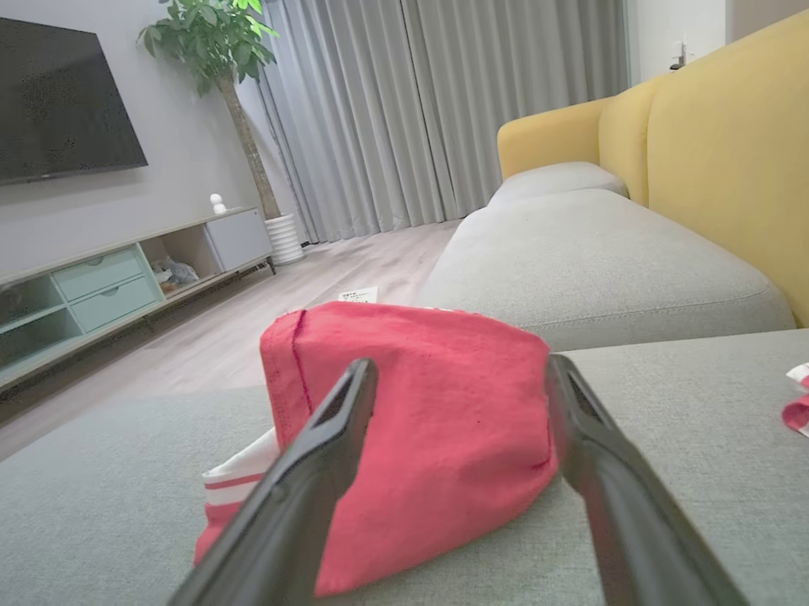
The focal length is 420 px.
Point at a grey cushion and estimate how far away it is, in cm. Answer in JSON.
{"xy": [568, 263], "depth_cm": 67.2}
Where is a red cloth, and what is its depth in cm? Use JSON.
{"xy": [456, 472], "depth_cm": 19.8}
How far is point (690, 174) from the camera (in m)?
0.948
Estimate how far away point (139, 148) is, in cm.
236.3
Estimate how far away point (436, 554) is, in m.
0.203
